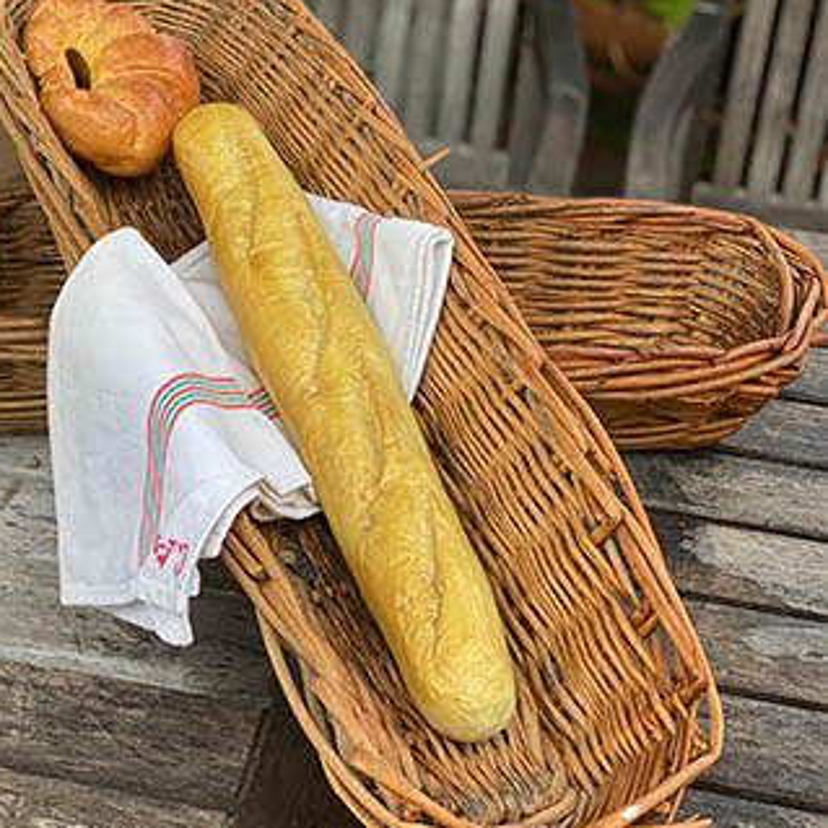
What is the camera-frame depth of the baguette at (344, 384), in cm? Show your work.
Edge pixels: (199, 103), (496, 737)
Physical span across the view ≈ 37.8 cm
Span in pixels = sqrt((496 - 199)^2 + (737 - 103)^2) = 700 px
Focal length ≈ 1790 px
Distance from the camera = focal length * physical span / span in pixels = 1790 * 37.8 / 700 = 96.7 cm
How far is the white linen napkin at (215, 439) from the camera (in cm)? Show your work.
Edge pixels: (190, 249), (190, 645)
Physical span across the view ≈ 21.2 cm
Span in pixels = 645 - 249 = 396 px
Distance from the camera = focal length * physical span / span in pixels = 1790 * 21.2 / 396 = 95.8 cm
